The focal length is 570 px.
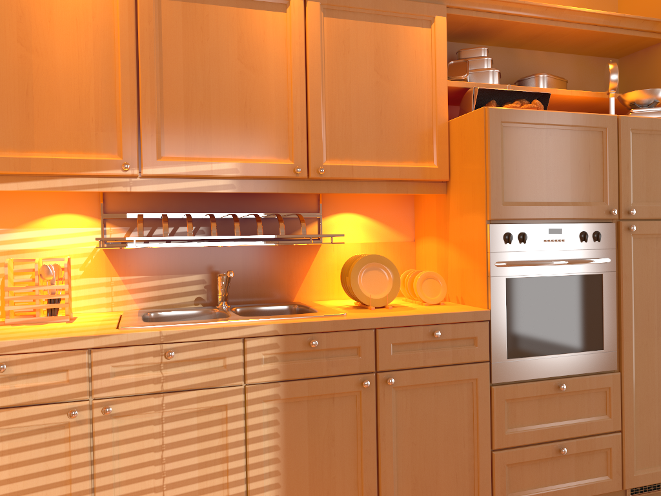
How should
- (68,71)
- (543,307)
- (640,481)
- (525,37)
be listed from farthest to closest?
(525,37)
(640,481)
(543,307)
(68,71)

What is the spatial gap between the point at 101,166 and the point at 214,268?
25.1 inches

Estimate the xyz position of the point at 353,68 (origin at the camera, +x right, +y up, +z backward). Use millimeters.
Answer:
(88, 691, -2207)

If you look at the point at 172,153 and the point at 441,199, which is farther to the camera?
the point at 441,199

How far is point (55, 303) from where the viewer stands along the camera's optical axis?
6.50ft

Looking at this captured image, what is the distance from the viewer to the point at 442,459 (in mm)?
2036

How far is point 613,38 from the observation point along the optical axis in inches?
106

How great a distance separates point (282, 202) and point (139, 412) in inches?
42.4

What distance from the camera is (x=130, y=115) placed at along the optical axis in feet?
6.39

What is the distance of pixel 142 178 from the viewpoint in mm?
1992

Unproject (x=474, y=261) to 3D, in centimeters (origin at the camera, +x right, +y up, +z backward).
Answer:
(55, -5, -218)

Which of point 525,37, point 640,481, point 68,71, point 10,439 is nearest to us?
point 10,439

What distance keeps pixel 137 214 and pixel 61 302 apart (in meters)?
0.44

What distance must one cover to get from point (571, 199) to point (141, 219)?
1.61m

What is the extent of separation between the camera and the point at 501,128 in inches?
82.6

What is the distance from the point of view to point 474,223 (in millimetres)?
2168

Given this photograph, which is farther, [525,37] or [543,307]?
[525,37]

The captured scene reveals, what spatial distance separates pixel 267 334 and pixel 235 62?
0.99 m

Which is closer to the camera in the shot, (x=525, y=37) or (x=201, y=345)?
(x=201, y=345)

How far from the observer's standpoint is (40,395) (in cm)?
162

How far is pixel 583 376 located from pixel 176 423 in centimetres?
153

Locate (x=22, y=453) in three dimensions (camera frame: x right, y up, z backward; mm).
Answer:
(-873, -582, -1621)

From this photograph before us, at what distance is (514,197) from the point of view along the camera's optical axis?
2123 mm
